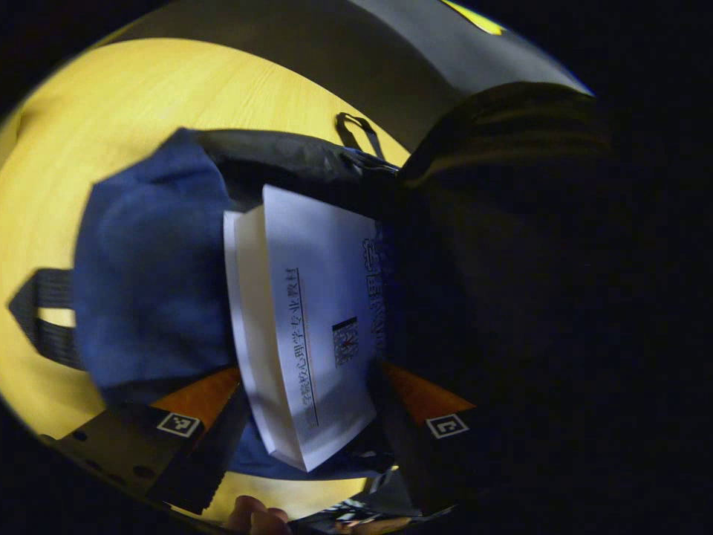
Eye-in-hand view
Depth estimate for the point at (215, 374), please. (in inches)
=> About 4 in.
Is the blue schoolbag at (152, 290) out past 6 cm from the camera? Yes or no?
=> Yes
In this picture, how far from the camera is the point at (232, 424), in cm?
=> Looks like 7 cm.
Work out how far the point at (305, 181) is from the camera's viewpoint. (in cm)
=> About 14 cm from the camera.
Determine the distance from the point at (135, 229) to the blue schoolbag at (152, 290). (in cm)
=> Roughly 4 cm.
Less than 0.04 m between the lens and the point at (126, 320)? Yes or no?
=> No
